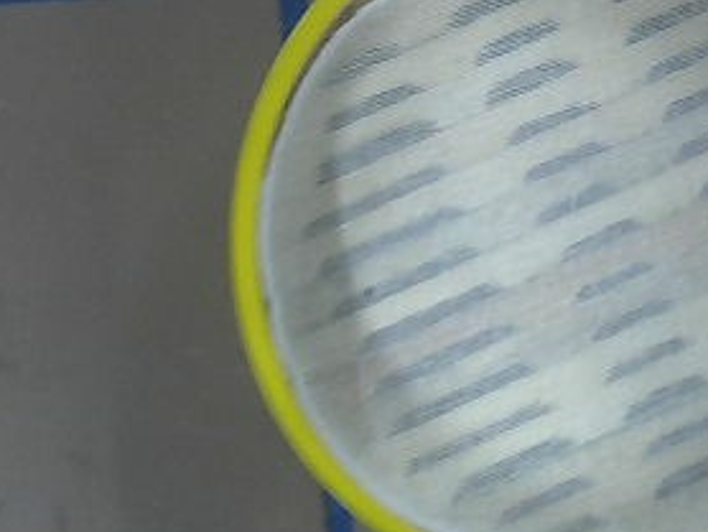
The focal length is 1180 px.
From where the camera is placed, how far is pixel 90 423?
1.323 ft

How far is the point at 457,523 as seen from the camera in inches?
15.65

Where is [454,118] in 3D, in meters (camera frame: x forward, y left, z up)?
(0.398, -0.034, 0.050)

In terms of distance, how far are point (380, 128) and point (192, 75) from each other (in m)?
0.066

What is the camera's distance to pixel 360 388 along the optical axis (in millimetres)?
394

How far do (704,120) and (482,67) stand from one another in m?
0.080

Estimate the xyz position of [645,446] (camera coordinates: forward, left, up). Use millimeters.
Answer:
(402, -101, -63)

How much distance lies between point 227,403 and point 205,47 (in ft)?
0.398

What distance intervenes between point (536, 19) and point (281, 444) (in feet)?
0.555

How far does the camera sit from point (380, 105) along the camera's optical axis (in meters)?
0.395

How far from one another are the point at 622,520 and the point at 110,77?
230mm

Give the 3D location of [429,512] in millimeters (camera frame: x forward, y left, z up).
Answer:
(396, -25, -84)

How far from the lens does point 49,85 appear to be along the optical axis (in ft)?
1.316

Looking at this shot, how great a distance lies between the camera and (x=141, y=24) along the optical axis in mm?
401

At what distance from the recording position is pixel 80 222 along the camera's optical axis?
402 mm

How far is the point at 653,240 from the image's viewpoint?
1.324 ft

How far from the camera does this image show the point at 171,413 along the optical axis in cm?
40.3

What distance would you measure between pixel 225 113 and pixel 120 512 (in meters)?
0.140
